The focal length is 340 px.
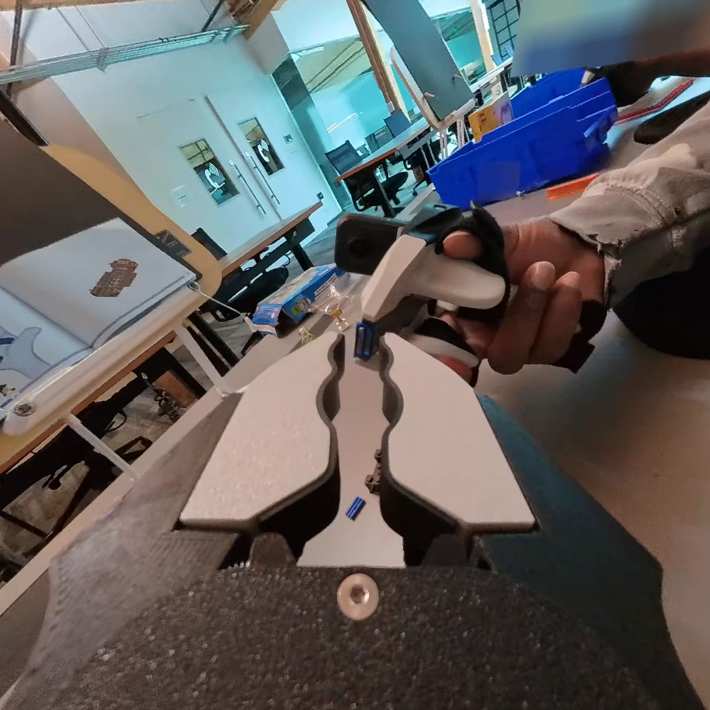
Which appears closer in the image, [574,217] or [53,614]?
[53,614]

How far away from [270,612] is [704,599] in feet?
0.619

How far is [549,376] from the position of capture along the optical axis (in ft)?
0.858

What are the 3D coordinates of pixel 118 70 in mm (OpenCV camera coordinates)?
(-2714, -3276, 4116)

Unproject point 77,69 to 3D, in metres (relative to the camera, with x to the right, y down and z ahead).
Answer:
(-2.895, -2.997, 3.762)

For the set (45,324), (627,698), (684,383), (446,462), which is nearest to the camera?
(627,698)

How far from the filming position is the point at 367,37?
4545mm

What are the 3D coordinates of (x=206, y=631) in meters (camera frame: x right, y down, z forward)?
(-0.019, 0.037, 0.045)

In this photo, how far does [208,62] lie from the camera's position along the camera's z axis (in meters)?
4.879

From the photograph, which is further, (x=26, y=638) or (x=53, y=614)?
(x=26, y=638)

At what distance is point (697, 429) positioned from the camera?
182 mm

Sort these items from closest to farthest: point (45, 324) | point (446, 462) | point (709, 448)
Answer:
point (446, 462), point (709, 448), point (45, 324)

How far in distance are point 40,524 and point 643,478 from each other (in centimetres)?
323.8

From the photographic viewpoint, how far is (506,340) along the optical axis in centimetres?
19.1

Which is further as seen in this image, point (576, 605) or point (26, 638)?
point (26, 638)

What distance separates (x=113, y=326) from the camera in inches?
13.10

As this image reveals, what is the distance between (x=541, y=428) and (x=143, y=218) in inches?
19.04

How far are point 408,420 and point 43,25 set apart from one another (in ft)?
18.344

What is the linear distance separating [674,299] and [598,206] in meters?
0.091

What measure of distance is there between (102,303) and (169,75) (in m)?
5.829

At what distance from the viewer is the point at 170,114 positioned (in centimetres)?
452.5

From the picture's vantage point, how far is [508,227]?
20.9cm

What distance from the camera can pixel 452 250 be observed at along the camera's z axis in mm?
169
